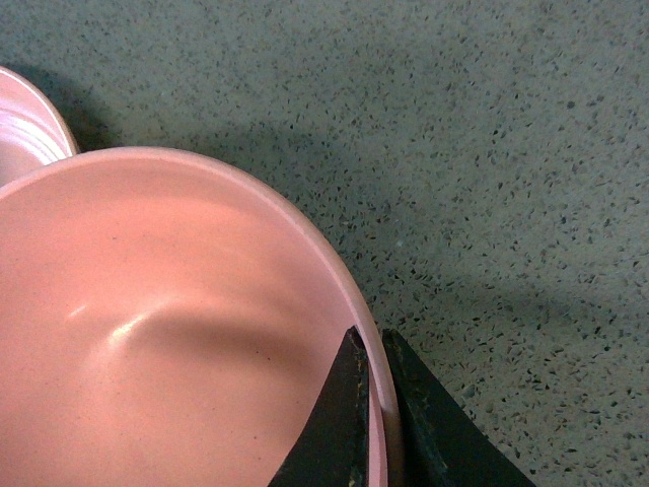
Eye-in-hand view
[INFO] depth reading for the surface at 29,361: 130 mm
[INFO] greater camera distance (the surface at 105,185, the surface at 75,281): the surface at 75,281
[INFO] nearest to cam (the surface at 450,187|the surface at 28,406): the surface at 28,406
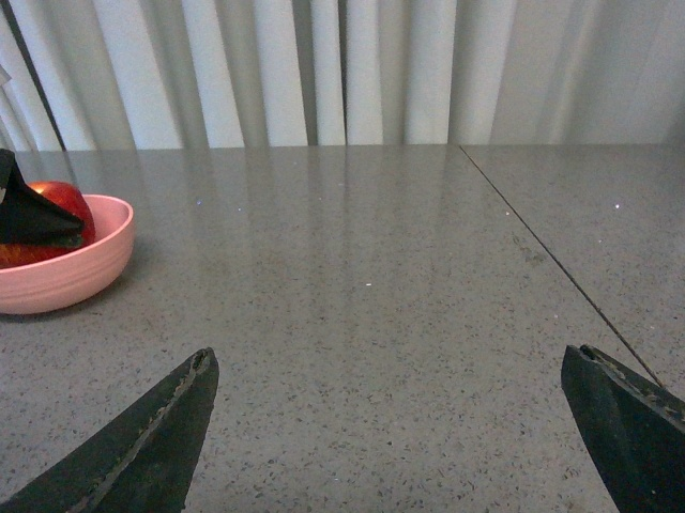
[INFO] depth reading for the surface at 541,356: 272 mm
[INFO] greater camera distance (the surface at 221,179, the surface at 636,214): the surface at 221,179
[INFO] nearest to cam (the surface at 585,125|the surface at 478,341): the surface at 478,341
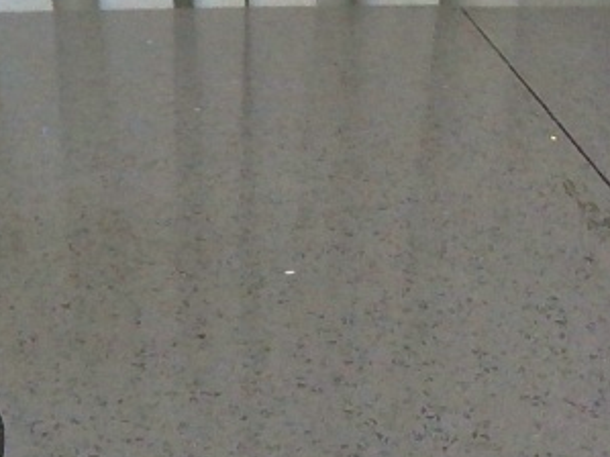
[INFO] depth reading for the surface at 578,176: 441 mm
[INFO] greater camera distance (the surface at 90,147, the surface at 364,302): the surface at 90,147
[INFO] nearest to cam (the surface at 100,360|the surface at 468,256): the surface at 100,360
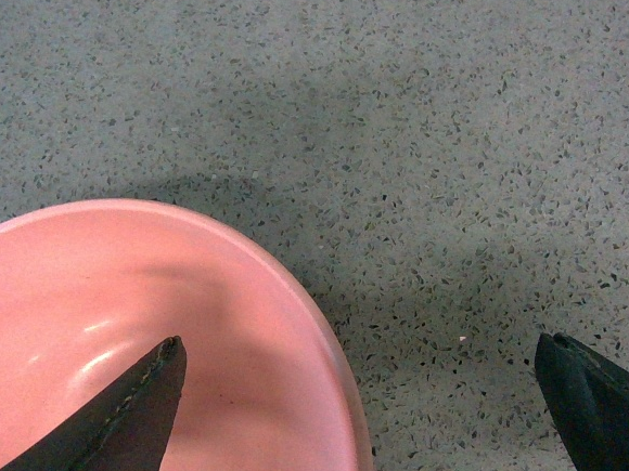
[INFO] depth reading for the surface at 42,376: 143 mm
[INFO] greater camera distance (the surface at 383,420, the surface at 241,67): the surface at 241,67
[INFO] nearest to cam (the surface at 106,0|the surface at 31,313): the surface at 31,313
